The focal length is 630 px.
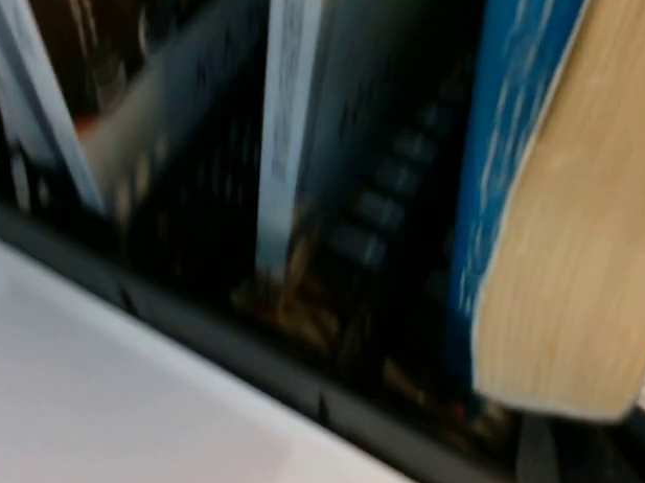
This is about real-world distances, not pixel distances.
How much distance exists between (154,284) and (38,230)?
4.8 centimetres

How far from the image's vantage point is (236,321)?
216 millimetres

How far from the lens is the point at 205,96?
25.6 cm

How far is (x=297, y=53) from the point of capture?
0.15 meters

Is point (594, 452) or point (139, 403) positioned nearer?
point (594, 452)

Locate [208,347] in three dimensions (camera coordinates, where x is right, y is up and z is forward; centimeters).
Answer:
(-4.3, -4.0, 23.9)

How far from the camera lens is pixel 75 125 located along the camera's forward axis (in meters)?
0.20

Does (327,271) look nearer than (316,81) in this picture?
No

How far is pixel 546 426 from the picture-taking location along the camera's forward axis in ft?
0.34

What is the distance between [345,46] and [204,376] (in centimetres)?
14.2

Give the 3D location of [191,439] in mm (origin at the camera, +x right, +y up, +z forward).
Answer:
(-50, -75, 240)

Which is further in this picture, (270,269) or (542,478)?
(270,269)

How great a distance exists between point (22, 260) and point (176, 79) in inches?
4.15

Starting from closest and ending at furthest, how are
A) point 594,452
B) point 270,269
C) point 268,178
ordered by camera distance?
point 594,452 < point 268,178 < point 270,269

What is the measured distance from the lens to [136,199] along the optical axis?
0.25 metres

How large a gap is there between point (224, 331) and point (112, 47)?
0.10 m

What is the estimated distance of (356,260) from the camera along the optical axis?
278mm

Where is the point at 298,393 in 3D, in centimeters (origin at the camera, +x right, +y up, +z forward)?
(-0.9, -5.5, 22.9)

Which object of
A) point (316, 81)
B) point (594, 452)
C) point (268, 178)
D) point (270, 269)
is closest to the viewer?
point (594, 452)

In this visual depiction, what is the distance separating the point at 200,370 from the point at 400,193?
0.12m

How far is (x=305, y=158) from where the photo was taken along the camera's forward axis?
196 mm

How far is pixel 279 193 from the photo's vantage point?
209 millimetres
